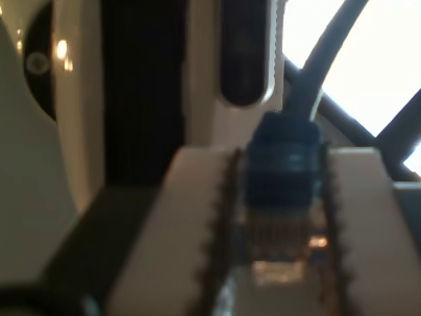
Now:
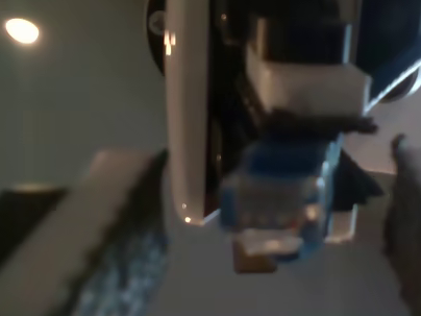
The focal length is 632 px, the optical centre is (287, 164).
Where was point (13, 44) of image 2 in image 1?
out of view
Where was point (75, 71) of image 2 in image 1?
out of view
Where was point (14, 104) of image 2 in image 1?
out of view
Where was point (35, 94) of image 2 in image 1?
out of view
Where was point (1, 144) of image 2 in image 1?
out of view
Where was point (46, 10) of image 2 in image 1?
out of view
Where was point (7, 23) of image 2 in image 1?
out of view
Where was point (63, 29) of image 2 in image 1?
out of view
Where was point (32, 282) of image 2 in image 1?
on the gripper
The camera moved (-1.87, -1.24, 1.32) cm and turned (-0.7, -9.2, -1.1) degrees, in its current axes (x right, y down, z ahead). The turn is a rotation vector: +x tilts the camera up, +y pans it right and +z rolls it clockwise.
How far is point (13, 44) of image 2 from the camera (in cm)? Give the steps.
Match in image 1: out of view, so can't triangulate
Estimated depth ≈ 222.4 cm
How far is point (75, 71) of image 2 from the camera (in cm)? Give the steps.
Match in image 1: out of view, so can't triangulate
Estimated depth ≈ 226.3 cm
